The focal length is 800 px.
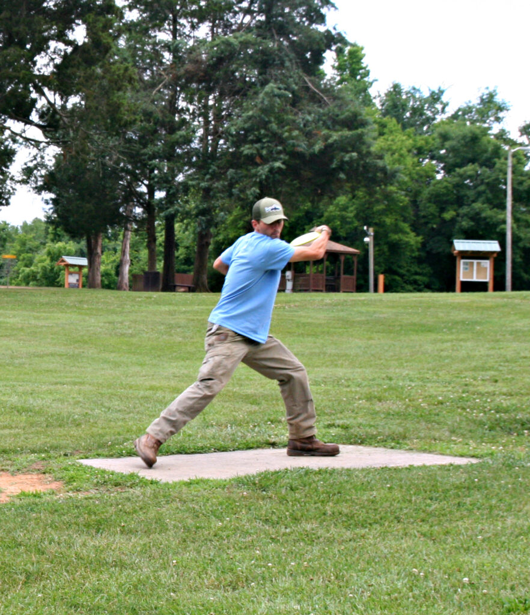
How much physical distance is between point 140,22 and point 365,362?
2840 cm

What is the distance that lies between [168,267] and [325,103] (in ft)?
38.3

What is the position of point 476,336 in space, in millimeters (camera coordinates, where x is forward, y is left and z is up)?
(18781, -4985, -674)

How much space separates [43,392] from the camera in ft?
33.8

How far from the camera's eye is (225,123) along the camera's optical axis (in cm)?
3700

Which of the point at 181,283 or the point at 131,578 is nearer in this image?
the point at 131,578

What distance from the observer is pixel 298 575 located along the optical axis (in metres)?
3.44

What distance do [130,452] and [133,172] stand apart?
31.5 m

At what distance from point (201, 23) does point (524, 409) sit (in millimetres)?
34491

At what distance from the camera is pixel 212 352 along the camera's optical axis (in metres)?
5.90

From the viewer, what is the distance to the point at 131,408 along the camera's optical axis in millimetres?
9117

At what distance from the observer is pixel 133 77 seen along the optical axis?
3050 cm

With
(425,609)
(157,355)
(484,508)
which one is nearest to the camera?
(425,609)

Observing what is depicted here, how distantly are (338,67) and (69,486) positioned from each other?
64.5 meters

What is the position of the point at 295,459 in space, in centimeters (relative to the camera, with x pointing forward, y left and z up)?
(618, -24, -118)

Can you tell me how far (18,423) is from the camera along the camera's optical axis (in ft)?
26.2

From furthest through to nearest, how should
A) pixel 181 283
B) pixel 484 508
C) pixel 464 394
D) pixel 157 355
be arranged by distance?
pixel 181 283
pixel 157 355
pixel 464 394
pixel 484 508

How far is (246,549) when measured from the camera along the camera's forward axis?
3816mm

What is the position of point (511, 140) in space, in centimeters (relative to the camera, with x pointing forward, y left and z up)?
(6075, -1883, 1278)

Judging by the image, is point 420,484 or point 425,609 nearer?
point 425,609

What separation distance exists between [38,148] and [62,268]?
4788 centimetres

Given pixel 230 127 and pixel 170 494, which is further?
pixel 230 127

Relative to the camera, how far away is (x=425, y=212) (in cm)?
5438
